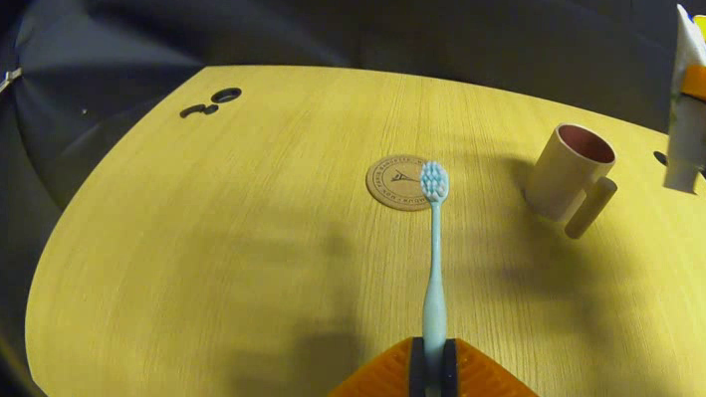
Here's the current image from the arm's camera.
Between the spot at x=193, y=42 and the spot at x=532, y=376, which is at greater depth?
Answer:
The spot at x=193, y=42
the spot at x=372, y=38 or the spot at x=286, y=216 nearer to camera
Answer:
The spot at x=286, y=216
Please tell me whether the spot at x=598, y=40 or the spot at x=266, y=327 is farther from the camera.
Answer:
The spot at x=598, y=40
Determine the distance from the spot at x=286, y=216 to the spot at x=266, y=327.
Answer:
Roughly 12.9 cm
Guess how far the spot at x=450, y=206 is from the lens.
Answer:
Roughly 33.4 cm
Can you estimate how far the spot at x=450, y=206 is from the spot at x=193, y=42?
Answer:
Roughly 61.1 cm
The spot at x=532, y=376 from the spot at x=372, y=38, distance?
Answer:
Roughly 59.9 cm
